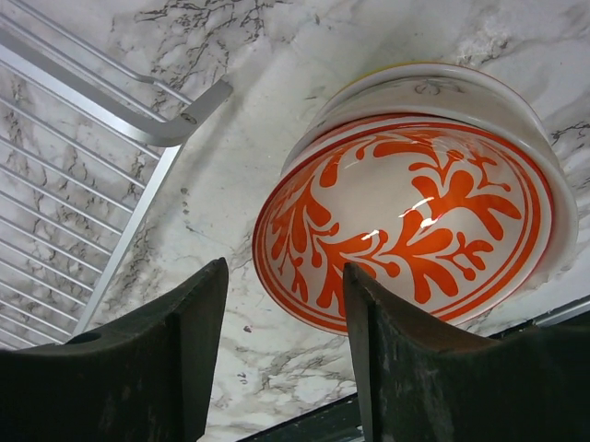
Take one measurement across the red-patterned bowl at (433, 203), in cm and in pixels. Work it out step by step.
True span ≈ 10.7 cm
Edges: (253, 235), (551, 208)
Apparent span = √((551 - 253)² + (235 - 208)²) = 299 px
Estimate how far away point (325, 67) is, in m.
0.216
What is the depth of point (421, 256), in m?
0.187
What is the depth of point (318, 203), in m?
0.176
